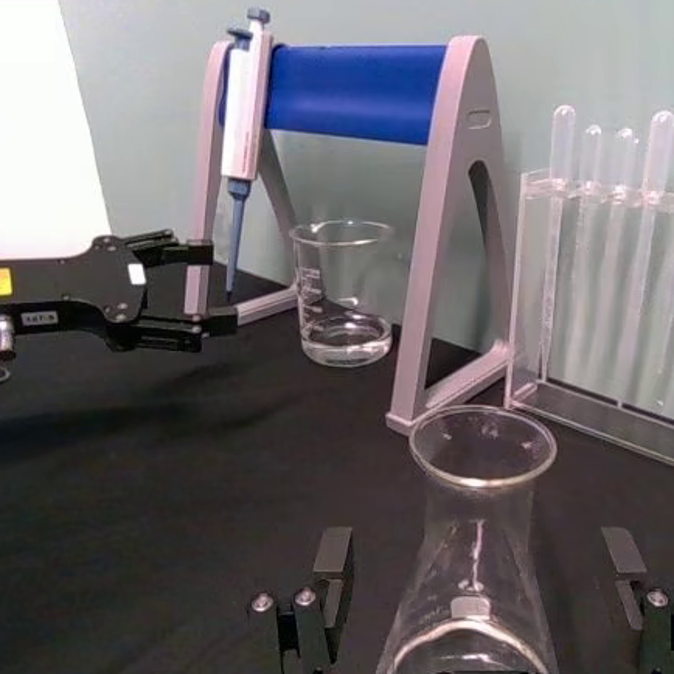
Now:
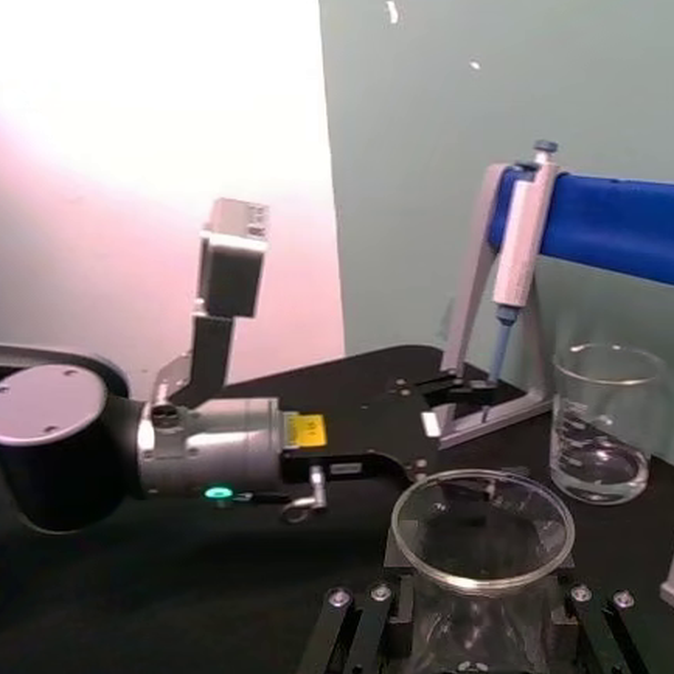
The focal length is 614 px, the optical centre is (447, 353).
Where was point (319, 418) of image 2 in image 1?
[5, 271]
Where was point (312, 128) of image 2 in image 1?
[43, 23]
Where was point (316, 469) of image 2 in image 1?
[1, 318]
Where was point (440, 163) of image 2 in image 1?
[185, 58]
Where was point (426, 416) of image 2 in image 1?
[132, 267]
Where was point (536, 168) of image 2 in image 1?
[249, 36]
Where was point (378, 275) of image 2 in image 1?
[141, 189]
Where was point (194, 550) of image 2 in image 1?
out of view
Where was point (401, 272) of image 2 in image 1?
[164, 183]
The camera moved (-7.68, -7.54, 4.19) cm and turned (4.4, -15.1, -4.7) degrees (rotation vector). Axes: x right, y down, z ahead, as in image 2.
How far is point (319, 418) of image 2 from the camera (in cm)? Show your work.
Match in image 1: (5, 271)
Lens distortion: small
With the camera's turn undone = (5, 271) rotated by (-4.4, 15.1, 4.7) degrees = (223, 302)
Parallax in y = 302 - 418 = -116 px
Pixels from centre = 302 - 353 = -51 px
Depth = (focal length × move down - pixels from centre × move ahead) / parallax = (614 × (-7.54) - (-51) × 4.19) / (-116) = (-4629.56 - (-213.69)) / (-116) = -4415.87 / (-116) = 38.1 cm
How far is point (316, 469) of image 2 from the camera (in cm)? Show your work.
Match in image 1: (1, 318)
Lens distortion: small
With the camera's turn undone = (1, 318) rotated by (-4.4, 15.1, 4.7) degrees = (215, 342)
Parallax in y = 342 - 469 = -127 px
Pixels from centre = 342 - 353 = -11 px
Depth = (focal length × move down - pixels from centre × move ahead) / parallax = (614 × (-7.54) - (-11) × 4.19) / (-127) = (-4629.56 - (-46.09)) / (-127) = -4583.47 / (-127) = 36.1 cm
